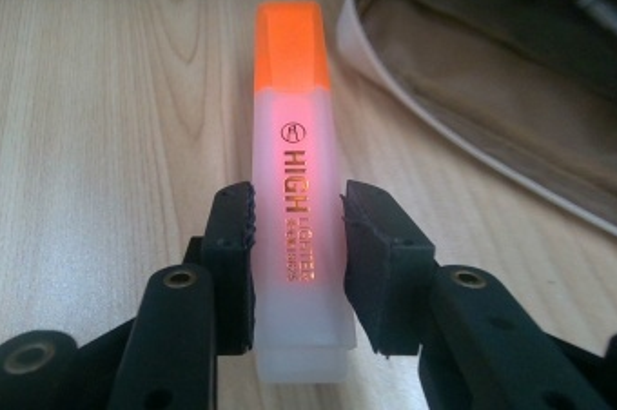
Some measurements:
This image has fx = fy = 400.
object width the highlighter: 2.0 cm
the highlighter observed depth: 11.0 cm
